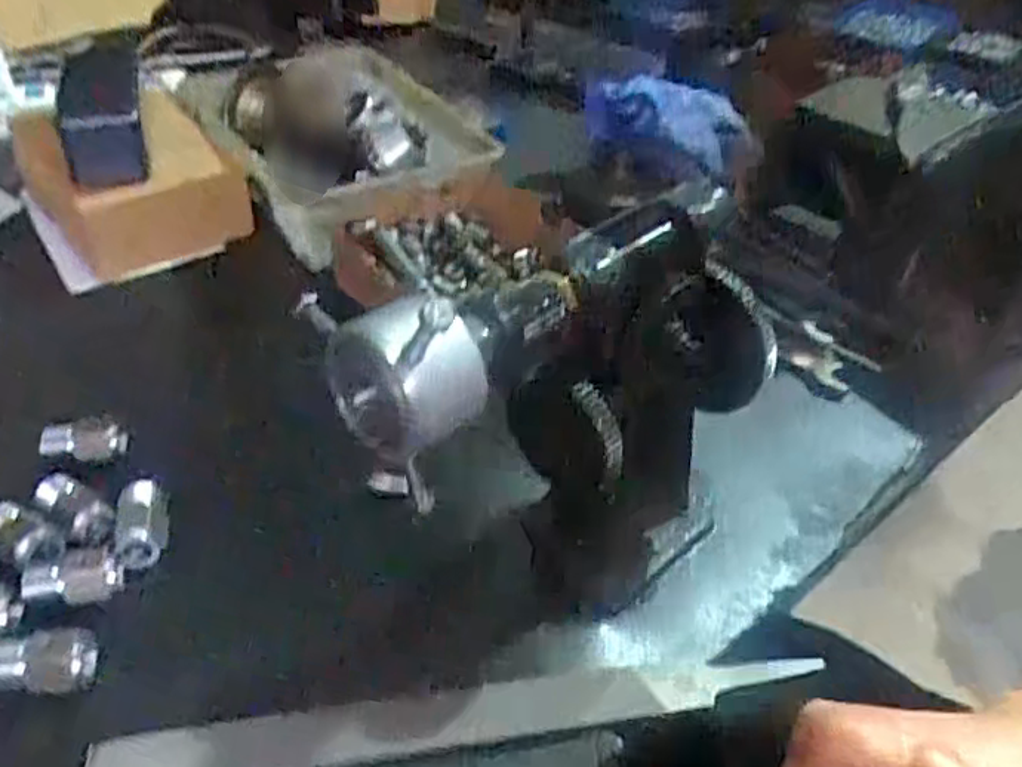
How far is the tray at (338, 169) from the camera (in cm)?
69.0
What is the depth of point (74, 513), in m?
0.427
